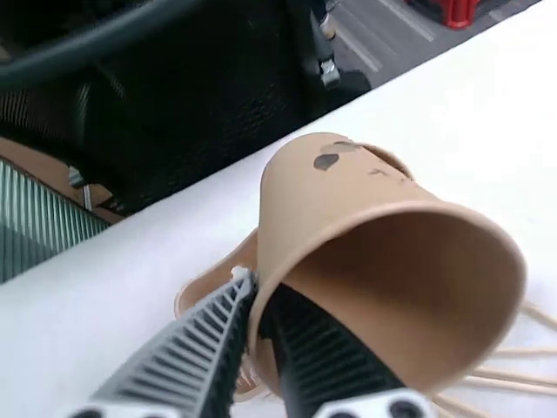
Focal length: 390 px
**Question:** For this image, is the spot at pixel (437,354) less than 200 millimetres away from the camera?
**Answer:** yep

**Question:** I'm wondering how far the spot at pixel (528,275) is from the spot at pixel (269,380). (in millimeters) Roughly is fine. Write numbers in words.
**Answer:** two hundred ninety-two millimetres

**Question:** Can you measure the spot at pixel (456,163) to the spot at pixel (425,87)? (in millimeters) Roughly is fine. Write numbers in words.
**Answer:** one hundred six millimetres

**Question:** What is the distance between the camera and the spot at pixel (377,40)? (in millimeters) Roughly is fine. Write numbers in words.
**Answer:** one thousand three hundred seventy-seven millimetres

